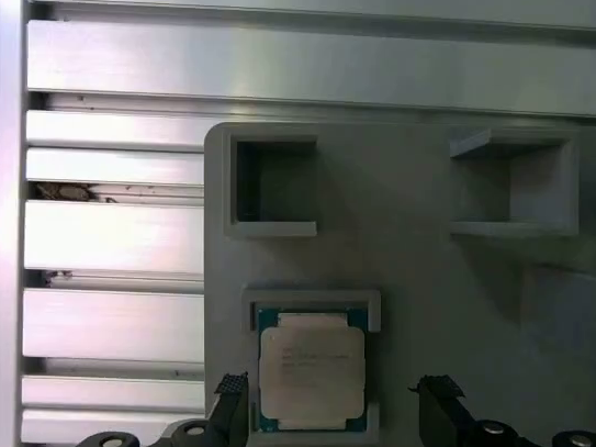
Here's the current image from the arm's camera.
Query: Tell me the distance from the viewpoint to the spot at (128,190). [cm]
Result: Looks like 19.7 cm.
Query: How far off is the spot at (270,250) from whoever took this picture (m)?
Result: It's about 0.189 m away.
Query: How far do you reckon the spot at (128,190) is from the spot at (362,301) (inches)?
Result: Straight line: 4.5 in.
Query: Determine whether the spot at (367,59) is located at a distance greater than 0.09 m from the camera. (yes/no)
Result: Yes
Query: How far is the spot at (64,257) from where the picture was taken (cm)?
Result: I'd estimate 19.7 cm.
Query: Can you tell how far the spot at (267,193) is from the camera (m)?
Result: Maybe 0.189 m.
